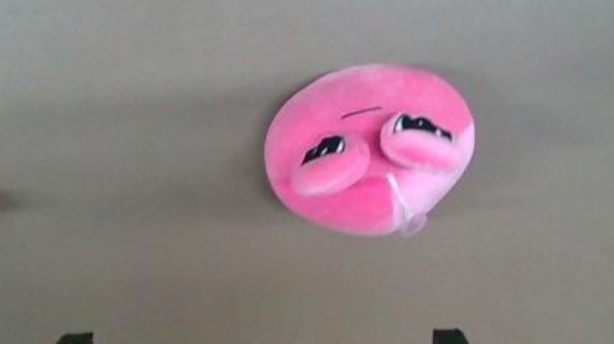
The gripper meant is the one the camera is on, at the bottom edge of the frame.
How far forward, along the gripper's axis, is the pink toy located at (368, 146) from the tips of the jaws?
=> approximately 28.2 centimeters
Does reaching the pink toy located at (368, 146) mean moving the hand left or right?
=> right
